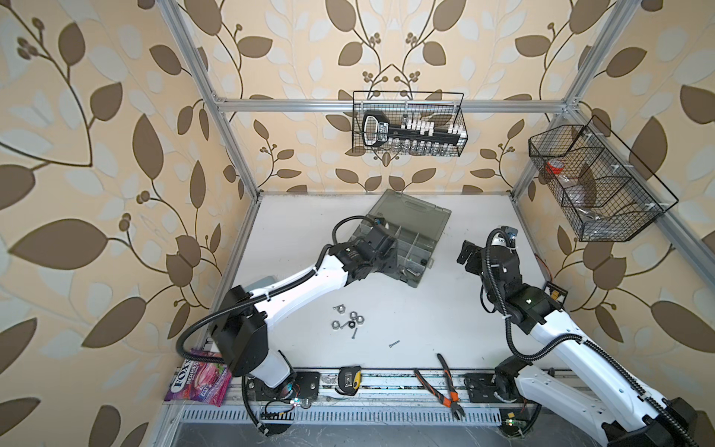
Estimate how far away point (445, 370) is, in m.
0.77
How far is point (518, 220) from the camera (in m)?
1.13
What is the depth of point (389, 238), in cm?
61.8
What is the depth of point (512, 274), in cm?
55.7
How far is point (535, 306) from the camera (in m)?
0.52
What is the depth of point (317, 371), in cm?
78.1
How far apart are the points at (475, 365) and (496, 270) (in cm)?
40.5
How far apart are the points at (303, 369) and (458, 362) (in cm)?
45.1
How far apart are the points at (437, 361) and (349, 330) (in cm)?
27.8
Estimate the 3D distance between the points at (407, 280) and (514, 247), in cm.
38.8
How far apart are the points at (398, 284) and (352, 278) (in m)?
0.42
